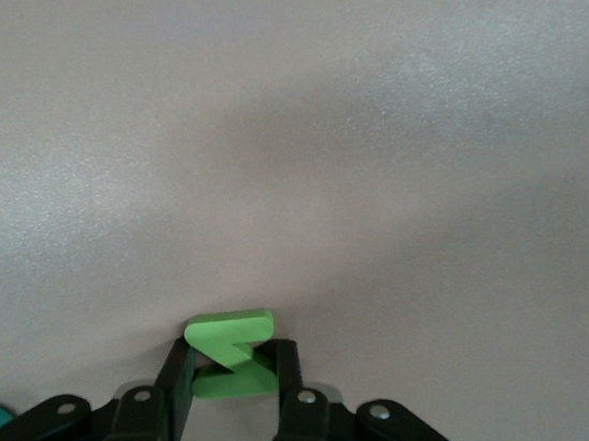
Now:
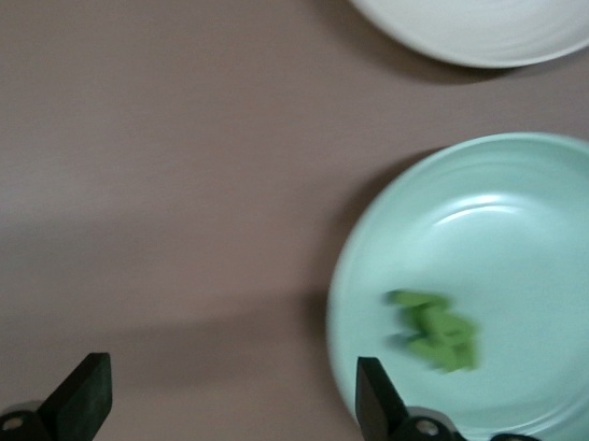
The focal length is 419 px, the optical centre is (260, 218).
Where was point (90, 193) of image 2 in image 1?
[343, 65]
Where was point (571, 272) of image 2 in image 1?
out of view
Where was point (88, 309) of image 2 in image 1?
[367, 250]
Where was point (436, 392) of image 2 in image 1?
out of view
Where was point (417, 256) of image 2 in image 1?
out of view
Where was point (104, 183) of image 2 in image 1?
[363, 45]
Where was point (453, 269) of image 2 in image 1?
out of view
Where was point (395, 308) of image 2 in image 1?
out of view
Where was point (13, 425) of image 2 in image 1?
on the gripper
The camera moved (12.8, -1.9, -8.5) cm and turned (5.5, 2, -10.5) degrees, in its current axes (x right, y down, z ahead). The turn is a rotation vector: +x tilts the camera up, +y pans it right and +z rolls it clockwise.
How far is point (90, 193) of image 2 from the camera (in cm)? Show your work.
Same point in image 1: (343, 65)
Lens distortion: small
Corrected for the turn = (343, 65) rotated by (-5.5, -2, 10.5) degrees = (348, 125)
Disparity in x = 348 - 90 = 258 px
Pixels from centre = 348 - 260 = 88 px
Depth = (focal length × move right - pixels from centre × move ahead) / disparity = (419 × 12.8 - 88 × (-8.5)) / 258 = (5363.2 - (-748)) / 258 = 6111.2 / 258 = 23.7 cm
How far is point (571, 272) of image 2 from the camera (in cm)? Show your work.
Same point in image 1: out of view, so can't triangulate
Depth by eye ≈ 24.0 cm
